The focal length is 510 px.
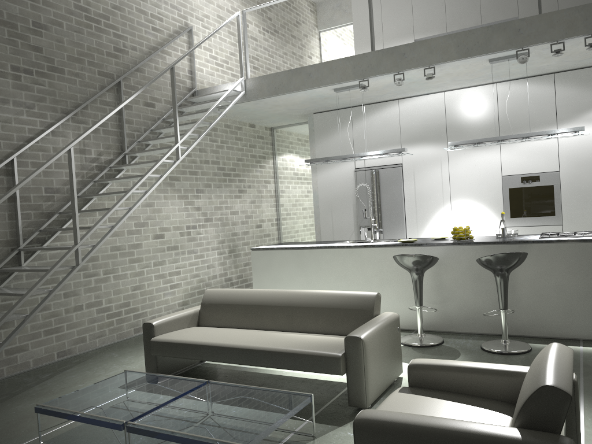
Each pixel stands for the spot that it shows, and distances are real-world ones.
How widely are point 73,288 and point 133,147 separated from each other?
1.88m

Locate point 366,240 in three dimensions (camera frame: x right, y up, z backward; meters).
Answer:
(0.87, -0.22, -6.28)

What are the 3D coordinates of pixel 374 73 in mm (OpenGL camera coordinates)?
(957, 1798, -6218)

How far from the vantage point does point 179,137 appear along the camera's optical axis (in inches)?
232

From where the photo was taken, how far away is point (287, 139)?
367 inches

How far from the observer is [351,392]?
3.57 m

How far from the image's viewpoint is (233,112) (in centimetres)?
786

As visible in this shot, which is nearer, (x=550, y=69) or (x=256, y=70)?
(x=550, y=69)

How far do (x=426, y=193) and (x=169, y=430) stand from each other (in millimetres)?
5578

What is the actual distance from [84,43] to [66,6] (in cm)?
42

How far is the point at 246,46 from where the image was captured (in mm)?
7122

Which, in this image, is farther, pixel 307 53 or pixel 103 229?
pixel 307 53

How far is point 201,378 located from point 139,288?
7.59 ft

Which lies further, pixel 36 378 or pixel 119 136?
pixel 119 136

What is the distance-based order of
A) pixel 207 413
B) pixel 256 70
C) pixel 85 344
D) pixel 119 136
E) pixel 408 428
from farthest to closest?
pixel 256 70 > pixel 119 136 > pixel 85 344 > pixel 207 413 > pixel 408 428

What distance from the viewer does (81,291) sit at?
5.73 m

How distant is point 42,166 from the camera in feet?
14.4

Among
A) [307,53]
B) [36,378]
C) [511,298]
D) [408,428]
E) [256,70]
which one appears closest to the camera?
[408,428]

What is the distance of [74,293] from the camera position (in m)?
5.65

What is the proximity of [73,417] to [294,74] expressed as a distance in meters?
4.96

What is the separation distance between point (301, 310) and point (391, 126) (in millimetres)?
4162

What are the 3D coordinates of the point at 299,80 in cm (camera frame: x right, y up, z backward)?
(4, 185, -672)

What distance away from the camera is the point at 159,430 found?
9.28ft
